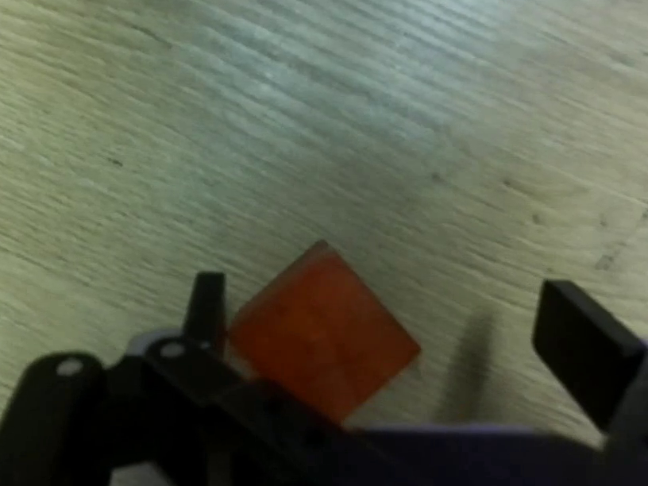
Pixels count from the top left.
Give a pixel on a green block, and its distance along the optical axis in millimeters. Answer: No green block visible.
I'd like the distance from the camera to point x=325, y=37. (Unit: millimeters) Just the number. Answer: 192
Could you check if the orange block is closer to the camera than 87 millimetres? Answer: No.
